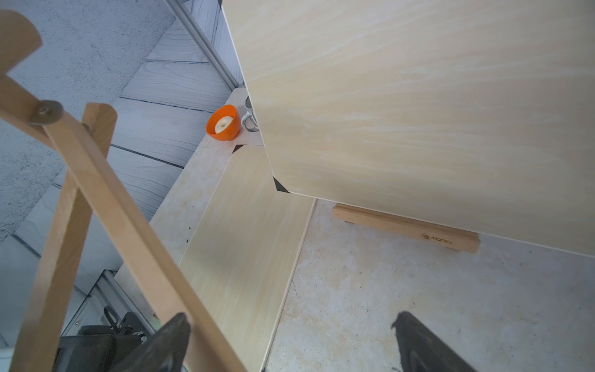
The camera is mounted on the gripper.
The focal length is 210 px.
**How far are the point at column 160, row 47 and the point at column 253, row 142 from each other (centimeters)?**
around 38.8 cm

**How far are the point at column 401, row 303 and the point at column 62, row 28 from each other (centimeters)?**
around 86.9 cm

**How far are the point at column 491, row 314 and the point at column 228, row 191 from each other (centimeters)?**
around 52.8 cm

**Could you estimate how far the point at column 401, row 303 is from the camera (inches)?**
around 11.7 in

